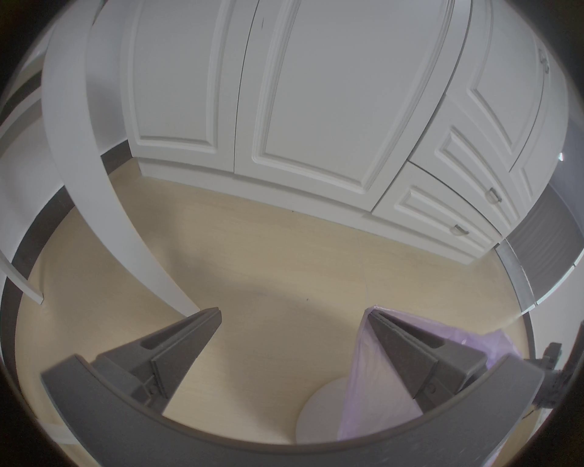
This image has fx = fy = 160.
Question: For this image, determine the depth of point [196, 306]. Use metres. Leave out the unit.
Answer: 0.222

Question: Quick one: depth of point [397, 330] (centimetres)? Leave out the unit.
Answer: 6.1

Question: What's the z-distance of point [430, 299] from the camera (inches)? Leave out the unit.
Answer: 14.9

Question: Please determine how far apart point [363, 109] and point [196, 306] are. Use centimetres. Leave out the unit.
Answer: 47.7

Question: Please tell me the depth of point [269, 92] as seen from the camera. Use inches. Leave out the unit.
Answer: 9.6

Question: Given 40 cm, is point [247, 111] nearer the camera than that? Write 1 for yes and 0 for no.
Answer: 1

